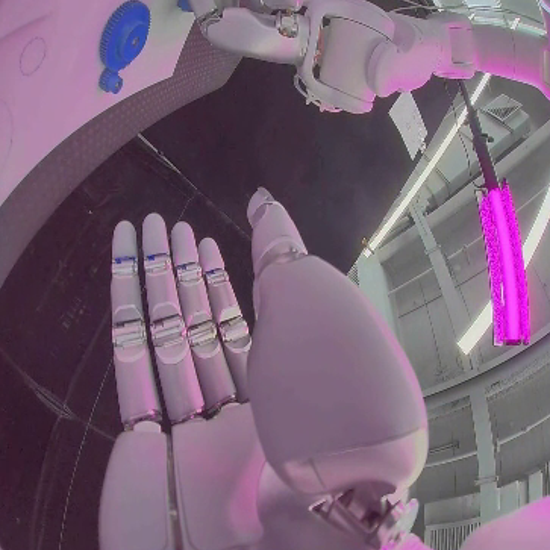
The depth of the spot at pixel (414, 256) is 249 centimeters.
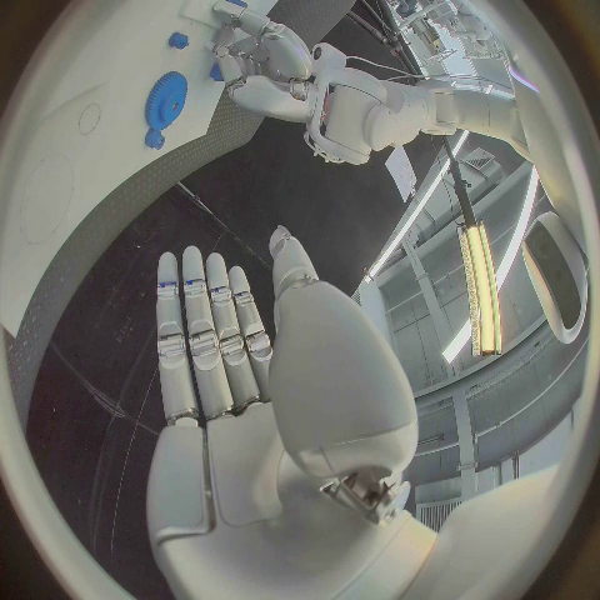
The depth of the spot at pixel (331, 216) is 99 centimeters.
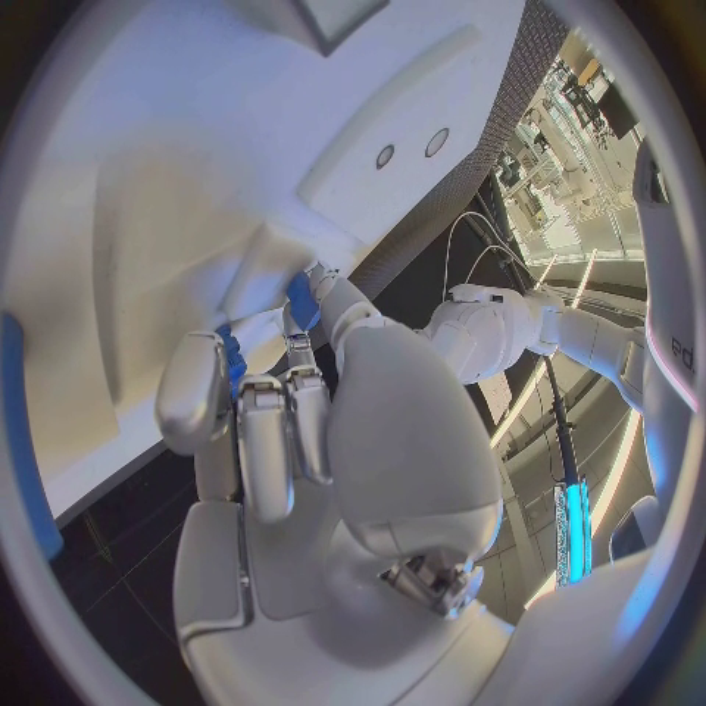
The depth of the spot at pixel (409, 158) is 10 centimeters.
